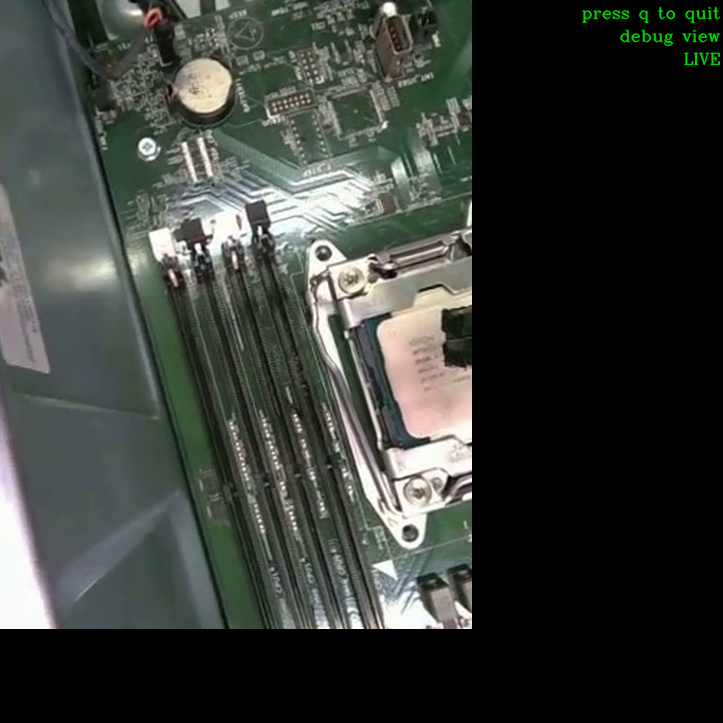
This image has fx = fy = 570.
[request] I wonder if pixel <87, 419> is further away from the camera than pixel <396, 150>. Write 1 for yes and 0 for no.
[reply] 0
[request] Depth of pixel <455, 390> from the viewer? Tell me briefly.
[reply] Pixel <455, 390> sits about 176 mm away.
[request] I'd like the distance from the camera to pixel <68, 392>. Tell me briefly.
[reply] I'd say 93 mm.
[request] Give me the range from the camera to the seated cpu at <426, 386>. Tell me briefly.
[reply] The seated cpu at <426, 386> sits about 177 mm away.
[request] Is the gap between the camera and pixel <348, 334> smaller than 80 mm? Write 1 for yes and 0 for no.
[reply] 0
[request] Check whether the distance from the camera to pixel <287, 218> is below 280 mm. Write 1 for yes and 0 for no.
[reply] 1
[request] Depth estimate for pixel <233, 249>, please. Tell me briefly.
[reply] I'd estimate 186 mm.
